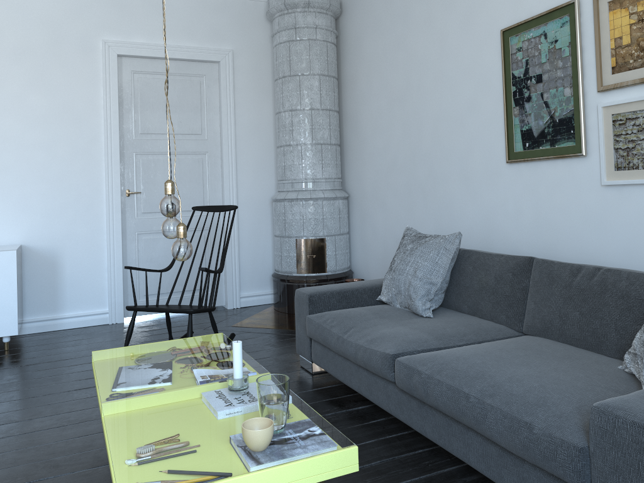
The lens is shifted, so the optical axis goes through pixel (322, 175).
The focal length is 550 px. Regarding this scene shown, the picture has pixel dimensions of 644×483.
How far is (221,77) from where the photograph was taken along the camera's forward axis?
5271mm

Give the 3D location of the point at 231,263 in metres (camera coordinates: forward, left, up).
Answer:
(5.24, 0.86, -0.84)

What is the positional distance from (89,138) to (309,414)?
756 cm

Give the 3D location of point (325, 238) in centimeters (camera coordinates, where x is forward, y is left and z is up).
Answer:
(493, -3, -56)

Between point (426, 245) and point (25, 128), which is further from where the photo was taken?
point (25, 128)

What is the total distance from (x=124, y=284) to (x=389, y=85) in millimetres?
2893

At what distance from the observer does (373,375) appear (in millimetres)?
2595

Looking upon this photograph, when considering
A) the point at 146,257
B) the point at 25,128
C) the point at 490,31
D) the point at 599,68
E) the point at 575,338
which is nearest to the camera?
the point at 575,338

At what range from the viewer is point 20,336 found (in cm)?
446

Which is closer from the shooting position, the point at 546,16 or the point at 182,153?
the point at 546,16

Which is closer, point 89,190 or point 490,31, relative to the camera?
point 490,31

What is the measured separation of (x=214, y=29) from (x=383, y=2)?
168 centimetres

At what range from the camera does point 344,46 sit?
527cm

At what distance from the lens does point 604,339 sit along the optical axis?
2272 millimetres

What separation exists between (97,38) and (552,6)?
371cm

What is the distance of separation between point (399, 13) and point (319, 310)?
2.46 meters

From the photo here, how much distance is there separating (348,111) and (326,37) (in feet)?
2.33

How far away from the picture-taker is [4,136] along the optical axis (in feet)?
14.8

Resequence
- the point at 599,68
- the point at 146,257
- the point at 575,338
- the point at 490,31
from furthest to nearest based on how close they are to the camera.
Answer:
the point at 146,257 → the point at 490,31 → the point at 599,68 → the point at 575,338

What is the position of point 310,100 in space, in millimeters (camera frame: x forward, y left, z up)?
(4988, 105, 677)

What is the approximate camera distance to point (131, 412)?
824cm

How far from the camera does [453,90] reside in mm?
3824

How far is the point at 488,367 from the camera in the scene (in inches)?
82.7
